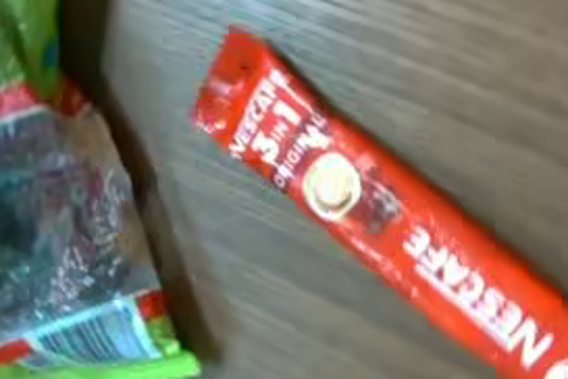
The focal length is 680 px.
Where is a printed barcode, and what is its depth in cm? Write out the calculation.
Position in the image: (105, 340)
Edge pixels: (86, 313), (98, 364)
Size in the image = √((98 - 86)² + (364 - 313)²) = 52 px
True size ≈ 1.7 cm
Depth = focal length × true size / size in the image = 680 × 1.7 / 52 = 22.2 cm
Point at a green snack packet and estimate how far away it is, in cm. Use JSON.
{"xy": [3, 288], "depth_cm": 21.2}
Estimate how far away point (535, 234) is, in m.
0.184
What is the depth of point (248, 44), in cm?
20.1
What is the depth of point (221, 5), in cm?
20.9
